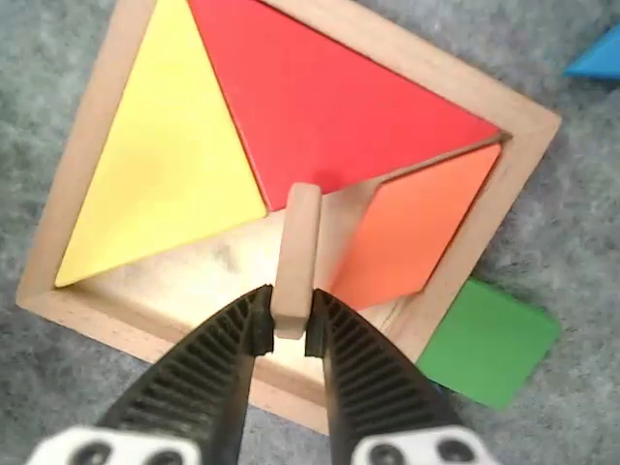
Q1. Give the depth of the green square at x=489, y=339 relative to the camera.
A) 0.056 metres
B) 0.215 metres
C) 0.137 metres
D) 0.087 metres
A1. C)

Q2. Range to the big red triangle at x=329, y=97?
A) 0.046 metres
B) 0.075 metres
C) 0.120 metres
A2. C)

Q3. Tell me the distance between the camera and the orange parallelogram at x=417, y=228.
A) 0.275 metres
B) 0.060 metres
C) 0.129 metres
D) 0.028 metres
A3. C)

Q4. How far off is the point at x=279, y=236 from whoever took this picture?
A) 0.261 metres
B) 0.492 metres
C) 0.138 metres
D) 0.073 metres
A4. C)

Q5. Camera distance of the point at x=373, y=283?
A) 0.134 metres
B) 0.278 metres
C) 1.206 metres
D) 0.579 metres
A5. A)

